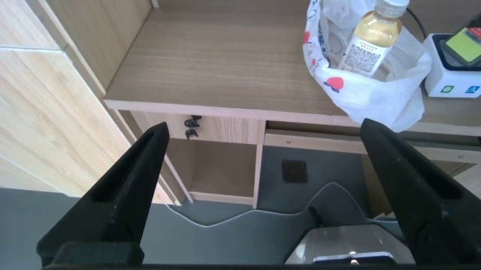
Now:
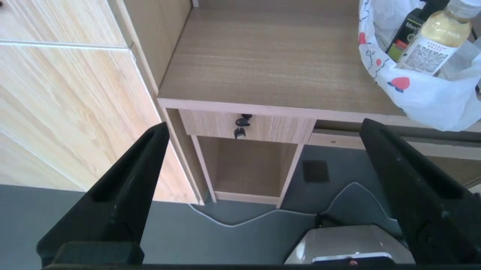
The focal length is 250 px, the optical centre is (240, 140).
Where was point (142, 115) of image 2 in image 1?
[94, 116]
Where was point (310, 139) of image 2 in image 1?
[265, 140]
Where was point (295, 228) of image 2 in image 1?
[271, 228]
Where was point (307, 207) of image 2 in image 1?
[284, 207]
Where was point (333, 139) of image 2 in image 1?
[288, 140]
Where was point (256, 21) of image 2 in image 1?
[214, 21]
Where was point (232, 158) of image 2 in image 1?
[208, 159]
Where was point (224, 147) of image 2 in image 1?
[198, 148]
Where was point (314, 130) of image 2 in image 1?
[267, 131]
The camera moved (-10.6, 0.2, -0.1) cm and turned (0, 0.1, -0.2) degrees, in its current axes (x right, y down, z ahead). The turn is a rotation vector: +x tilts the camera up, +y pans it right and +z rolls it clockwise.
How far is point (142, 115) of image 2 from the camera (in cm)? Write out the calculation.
Same point in image 1: (94, 116)
Lens distortion: small
Without the rotation = (94, 116) rotated by (0, -0.1, 0.2) degrees = (93, 115)
Disparity in x = 93 - 142 = -49 px
Pixels from centre = 93 - 240 = -147 px
Depth = (focal length * move right - pixels from centre * move ahead) / disparity = (250 * (-10.6) - (-147) * (-0.1)) / (-49) = (-2650 - 14.7) / (-49) = -2664.7 / (-49) = 54.4 cm
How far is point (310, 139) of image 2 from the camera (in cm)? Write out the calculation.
Same point in image 1: (265, 140)
Lens distortion: small
Without the rotation = (265, 140) rotated by (0, -0.1, 0.2) degrees = (265, 140)
Disparity in x = 265 - 310 = -45 px
Pixels from centre = 265 - 240 = 25 px
Depth = (focal length * move right - pixels from centre * move ahead) / disparity = (250 * (-10.6) - 25 * (-0.1)) / (-45) = (-2650 - (-2.5)) / (-45) = -2647.5 / (-45) = 58.8 cm
